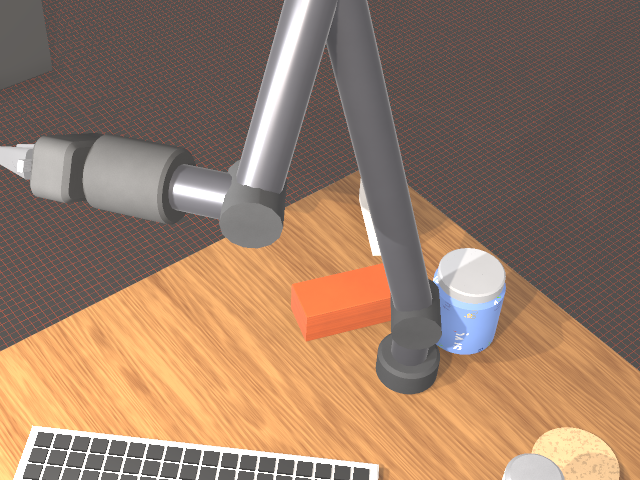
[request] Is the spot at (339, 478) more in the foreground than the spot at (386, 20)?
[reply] Yes
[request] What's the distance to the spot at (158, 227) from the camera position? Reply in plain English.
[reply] The spot at (158, 227) lies at roughly 227.2cm from the camera.
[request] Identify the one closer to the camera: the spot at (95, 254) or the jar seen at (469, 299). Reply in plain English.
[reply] For the spot at (95, 254) versus the jar seen at (469, 299), closer to the camera is the jar seen at (469, 299).
